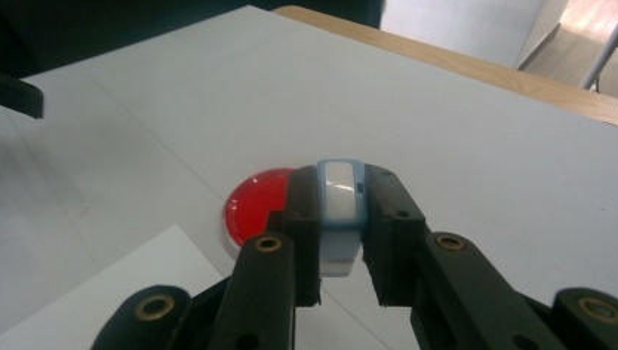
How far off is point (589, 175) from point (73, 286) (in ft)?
1.235

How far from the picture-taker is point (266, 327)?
0.049 metres

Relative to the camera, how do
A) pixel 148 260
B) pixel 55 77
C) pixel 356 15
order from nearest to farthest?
pixel 148 260 < pixel 55 77 < pixel 356 15

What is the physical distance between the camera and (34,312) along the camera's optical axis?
0.627ft

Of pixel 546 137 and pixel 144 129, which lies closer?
pixel 546 137

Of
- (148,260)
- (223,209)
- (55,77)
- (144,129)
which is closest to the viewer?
(148,260)

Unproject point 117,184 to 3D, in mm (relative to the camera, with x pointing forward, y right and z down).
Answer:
(266, -158, 8)

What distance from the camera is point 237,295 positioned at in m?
0.056

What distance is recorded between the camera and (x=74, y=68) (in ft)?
1.370

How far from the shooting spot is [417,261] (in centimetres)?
7.3

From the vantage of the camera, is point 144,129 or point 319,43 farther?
point 319,43

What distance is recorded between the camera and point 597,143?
0.276 metres

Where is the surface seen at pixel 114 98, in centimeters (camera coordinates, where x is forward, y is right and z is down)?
(36.2, -21.9, -8.6)

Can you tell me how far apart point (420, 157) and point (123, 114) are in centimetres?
30.1

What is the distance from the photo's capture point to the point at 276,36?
0.468 meters

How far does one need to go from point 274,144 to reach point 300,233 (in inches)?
8.83

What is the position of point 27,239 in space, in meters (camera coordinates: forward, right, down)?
(0.229, -0.201, 0.046)

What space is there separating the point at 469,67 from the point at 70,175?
46.4 centimetres

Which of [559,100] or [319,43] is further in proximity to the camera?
[319,43]

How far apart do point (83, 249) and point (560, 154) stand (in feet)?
1.233

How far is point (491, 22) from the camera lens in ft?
4.647

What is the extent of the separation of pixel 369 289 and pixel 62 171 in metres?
0.275

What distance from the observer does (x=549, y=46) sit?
1843mm
